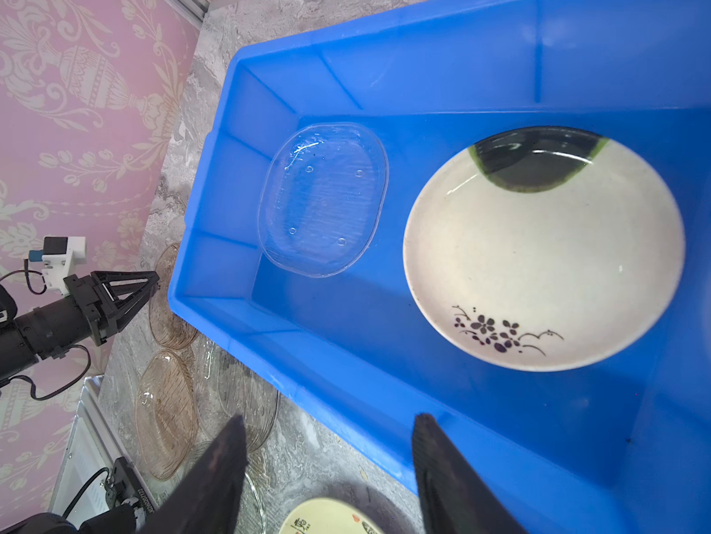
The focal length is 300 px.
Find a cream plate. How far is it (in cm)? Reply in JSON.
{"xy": [543, 243], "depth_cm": 20.1}
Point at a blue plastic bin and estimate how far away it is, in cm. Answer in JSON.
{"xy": [614, 446], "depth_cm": 17.2}
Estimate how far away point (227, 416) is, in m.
0.364
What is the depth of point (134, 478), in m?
0.457
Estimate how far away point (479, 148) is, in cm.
22.2
